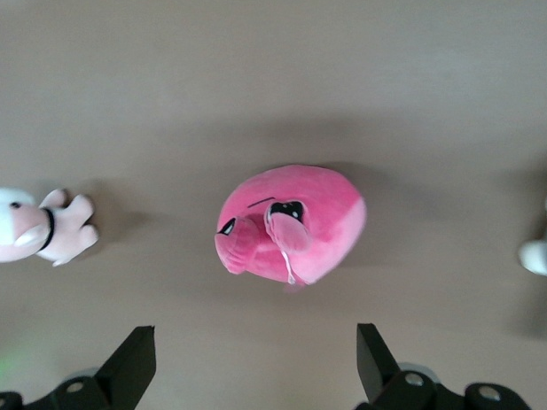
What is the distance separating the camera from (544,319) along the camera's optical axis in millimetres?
449

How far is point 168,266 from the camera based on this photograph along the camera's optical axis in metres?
0.606

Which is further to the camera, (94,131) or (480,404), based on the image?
(94,131)

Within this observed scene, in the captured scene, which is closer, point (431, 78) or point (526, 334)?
point (431, 78)

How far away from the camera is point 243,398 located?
0.648 m

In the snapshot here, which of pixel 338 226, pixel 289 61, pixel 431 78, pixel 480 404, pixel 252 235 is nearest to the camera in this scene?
pixel 480 404

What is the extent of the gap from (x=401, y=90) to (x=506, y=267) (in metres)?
0.272

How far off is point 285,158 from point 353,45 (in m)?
0.168

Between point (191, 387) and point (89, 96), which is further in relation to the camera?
point (191, 387)

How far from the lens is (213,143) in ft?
1.685

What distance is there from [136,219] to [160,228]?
0.048 meters

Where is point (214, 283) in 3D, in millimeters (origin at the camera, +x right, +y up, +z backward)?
(-102, -135, -589)

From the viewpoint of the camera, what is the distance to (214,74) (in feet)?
1.588

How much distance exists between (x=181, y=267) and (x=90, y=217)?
0.635 ft

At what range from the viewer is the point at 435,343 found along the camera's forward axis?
504 millimetres

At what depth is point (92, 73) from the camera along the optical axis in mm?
540

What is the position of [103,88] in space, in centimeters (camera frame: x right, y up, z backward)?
(-26.8, 18.4, -54.1)

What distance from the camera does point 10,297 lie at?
76.1 cm

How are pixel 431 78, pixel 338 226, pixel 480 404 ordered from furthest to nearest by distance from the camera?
pixel 431 78, pixel 338 226, pixel 480 404

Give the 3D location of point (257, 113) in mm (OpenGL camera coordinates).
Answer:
(-22, 128, -482)

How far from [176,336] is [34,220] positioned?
0.318m

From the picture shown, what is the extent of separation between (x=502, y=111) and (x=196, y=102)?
399mm

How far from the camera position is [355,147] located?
0.457 meters
